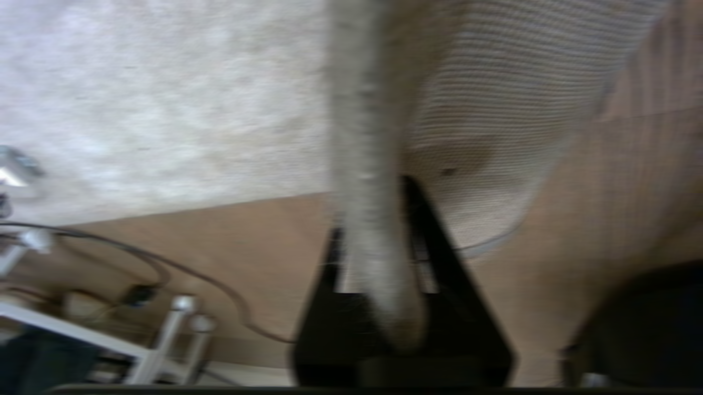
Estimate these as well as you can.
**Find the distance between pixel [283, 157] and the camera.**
Approximately 43.5cm.

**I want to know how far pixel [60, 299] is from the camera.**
That's 129.9cm.

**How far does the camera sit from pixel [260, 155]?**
It's roughly 44.1cm from the lens.

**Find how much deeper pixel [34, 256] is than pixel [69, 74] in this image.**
by 56.8cm

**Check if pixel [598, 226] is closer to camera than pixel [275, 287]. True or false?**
true

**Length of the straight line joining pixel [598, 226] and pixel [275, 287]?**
63.4cm

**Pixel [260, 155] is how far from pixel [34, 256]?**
Straight line: 92.7cm.

